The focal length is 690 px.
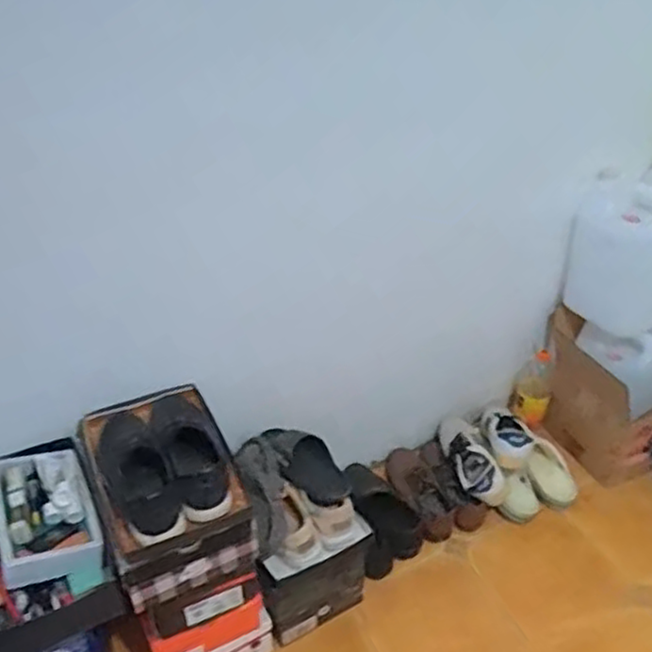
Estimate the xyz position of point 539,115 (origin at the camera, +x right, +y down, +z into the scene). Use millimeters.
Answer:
(446, -440, 1440)

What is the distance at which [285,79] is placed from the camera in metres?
0.907

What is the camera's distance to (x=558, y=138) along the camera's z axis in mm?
1500

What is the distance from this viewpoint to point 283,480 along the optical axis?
1.340 metres

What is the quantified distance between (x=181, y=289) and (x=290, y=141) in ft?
1.160

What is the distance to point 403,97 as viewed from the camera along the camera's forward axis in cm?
118.4

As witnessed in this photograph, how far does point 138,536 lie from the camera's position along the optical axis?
3.482 ft

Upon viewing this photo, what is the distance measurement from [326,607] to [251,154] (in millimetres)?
923

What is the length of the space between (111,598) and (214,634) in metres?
0.265

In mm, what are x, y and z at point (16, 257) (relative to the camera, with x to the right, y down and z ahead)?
(-431, -95, 960)

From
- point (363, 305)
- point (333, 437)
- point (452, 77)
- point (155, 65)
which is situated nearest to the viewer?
point (155, 65)

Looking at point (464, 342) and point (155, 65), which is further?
point (464, 342)

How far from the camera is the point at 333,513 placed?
4.411 ft

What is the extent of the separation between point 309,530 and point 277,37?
34.81 inches

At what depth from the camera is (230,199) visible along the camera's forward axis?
107.5 cm

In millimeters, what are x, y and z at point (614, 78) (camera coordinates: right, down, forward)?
(617, -528, 1473)

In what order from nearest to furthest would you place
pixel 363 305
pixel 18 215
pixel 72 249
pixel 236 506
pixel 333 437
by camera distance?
1. pixel 18 215
2. pixel 72 249
3. pixel 236 506
4. pixel 363 305
5. pixel 333 437

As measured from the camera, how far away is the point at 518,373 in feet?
6.106

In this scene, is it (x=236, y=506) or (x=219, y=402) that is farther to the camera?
(x=219, y=402)

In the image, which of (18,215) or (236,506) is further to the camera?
(236,506)

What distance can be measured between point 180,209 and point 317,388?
698 millimetres

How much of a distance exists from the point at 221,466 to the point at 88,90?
0.654 meters

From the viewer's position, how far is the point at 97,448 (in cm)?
125.5
